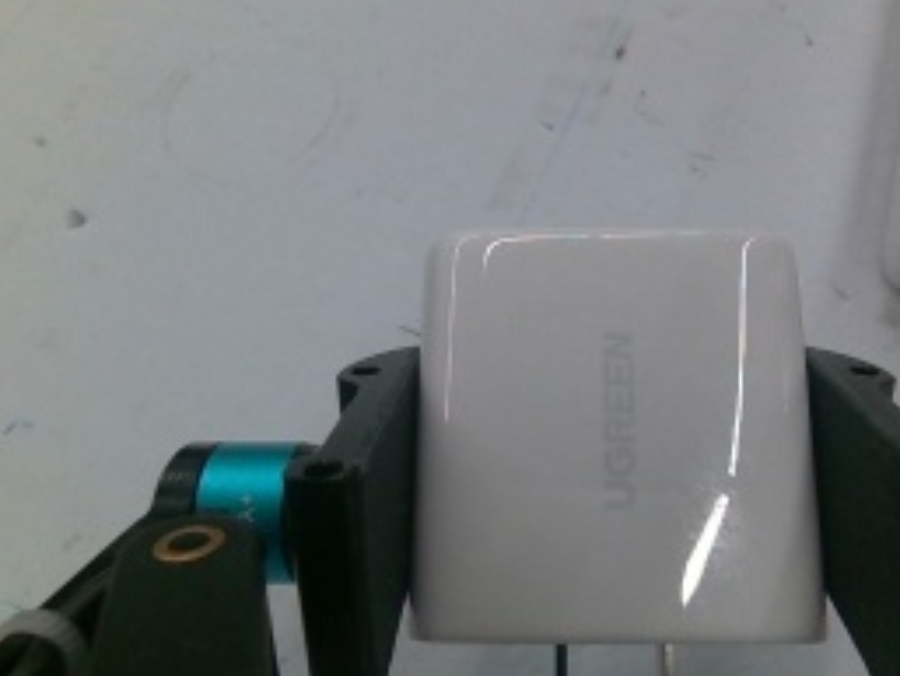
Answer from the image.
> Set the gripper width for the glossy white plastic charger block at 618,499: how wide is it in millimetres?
39
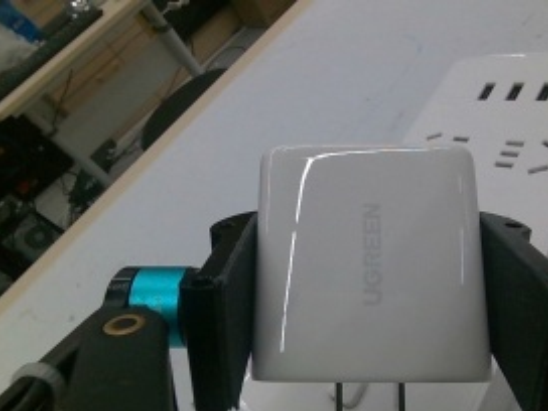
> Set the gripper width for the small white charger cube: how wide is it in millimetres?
40
